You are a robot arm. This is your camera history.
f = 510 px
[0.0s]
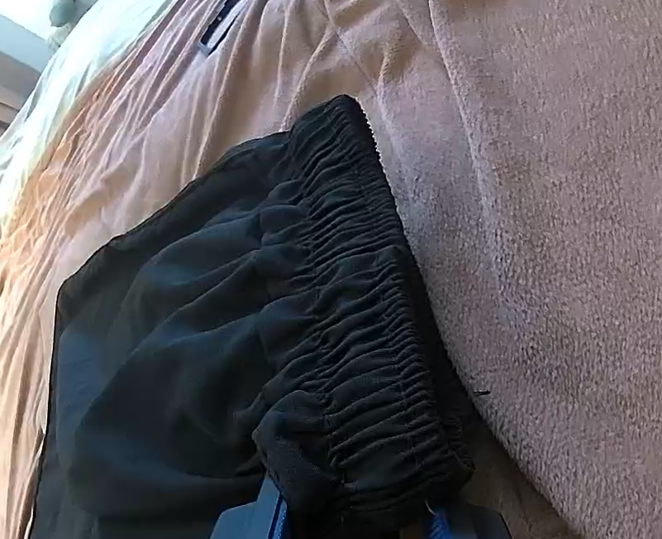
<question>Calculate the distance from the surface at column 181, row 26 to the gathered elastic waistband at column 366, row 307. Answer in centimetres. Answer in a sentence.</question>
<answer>I'd say 45.6 cm.</answer>
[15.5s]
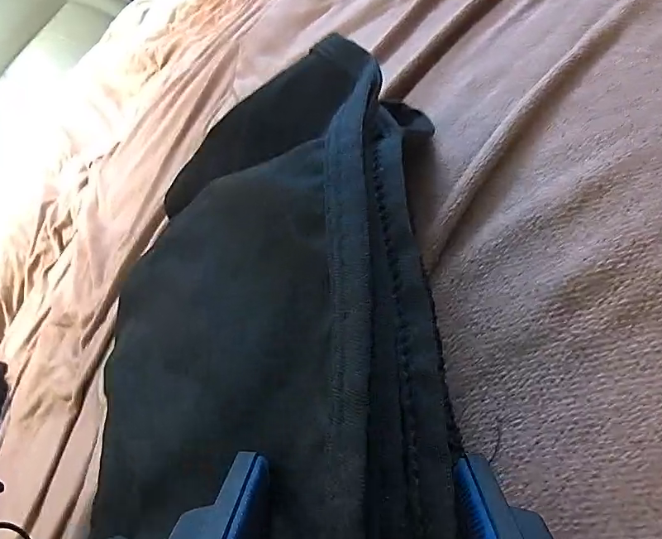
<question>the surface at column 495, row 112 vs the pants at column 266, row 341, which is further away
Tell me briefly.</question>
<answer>The surface at column 495, row 112, by depth.</answer>
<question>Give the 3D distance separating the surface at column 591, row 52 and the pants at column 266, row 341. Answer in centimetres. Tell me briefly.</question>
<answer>Just about 15.9 cm.</answer>
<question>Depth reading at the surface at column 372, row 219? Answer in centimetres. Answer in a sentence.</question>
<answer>I'd say 15.7 cm.</answer>
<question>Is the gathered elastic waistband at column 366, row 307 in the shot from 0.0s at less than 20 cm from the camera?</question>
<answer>yep</answer>
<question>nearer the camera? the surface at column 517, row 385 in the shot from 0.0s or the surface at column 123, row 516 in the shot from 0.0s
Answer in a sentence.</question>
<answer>The surface at column 517, row 385 in the shot from 0.0s is the nearer one.</answer>
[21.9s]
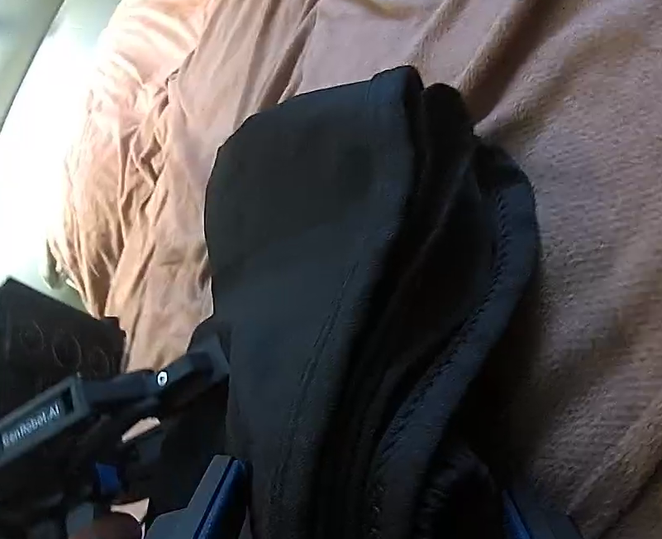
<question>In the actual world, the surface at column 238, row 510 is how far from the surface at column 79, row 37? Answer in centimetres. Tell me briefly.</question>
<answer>Roughly 144.6 cm in a straight line.</answer>
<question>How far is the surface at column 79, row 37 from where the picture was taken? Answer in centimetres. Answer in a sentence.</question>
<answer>The camera is 120.6 cm from the surface at column 79, row 37.</answer>
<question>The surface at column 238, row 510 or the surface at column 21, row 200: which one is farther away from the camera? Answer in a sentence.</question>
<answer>I think the surface at column 21, row 200.</answer>
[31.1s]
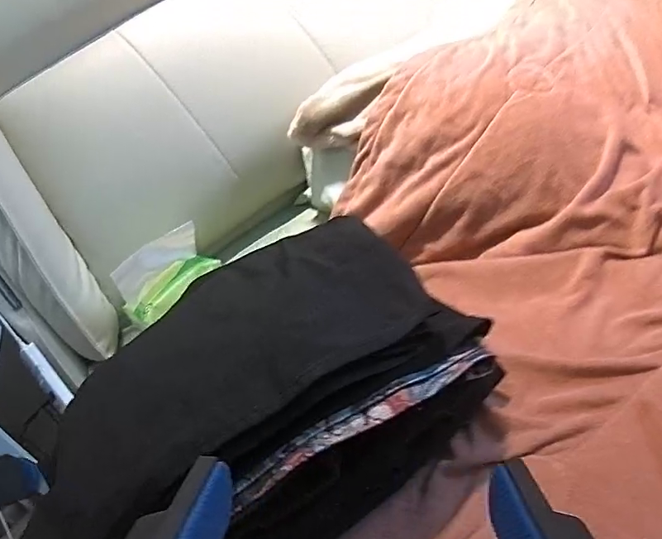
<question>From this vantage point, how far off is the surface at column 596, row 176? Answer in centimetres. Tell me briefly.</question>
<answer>Estimated at 47.9 cm.</answer>
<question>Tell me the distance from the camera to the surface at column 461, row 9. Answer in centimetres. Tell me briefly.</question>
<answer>Roughly 88.8 cm from the viewpoint.</answer>
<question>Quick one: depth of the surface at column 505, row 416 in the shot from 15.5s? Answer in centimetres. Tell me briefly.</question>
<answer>About 13.2 cm from the camera.</answer>
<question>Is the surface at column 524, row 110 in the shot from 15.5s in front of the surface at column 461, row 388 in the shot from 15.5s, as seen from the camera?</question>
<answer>nope</answer>
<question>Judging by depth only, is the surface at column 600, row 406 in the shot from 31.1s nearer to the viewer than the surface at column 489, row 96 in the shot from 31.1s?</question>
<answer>yep</answer>
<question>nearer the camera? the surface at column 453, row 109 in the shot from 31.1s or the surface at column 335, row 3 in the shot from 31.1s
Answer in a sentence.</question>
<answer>The nearer one is the surface at column 453, row 109 in the shot from 31.1s.</answer>
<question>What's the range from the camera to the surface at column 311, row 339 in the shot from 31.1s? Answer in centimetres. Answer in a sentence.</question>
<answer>It's 28.7 cm away.</answer>
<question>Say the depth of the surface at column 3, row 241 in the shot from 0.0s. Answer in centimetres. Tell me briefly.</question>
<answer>70.2 cm from the camera.</answer>
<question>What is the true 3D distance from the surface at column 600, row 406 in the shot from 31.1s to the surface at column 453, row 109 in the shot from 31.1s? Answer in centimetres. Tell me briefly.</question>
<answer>Roughly 33.3 cm.</answer>
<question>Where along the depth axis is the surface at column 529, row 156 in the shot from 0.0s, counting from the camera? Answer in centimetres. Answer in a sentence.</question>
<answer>The camera is 14.6 cm from the surface at column 529, row 156 in the shot from 0.0s.</answer>
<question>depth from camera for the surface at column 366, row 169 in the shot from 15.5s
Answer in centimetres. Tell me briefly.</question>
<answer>About 16.6 cm from the camera.</answer>
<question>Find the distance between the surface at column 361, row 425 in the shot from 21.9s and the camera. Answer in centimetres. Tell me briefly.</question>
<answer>About 9.5 cm from the camera.</answer>
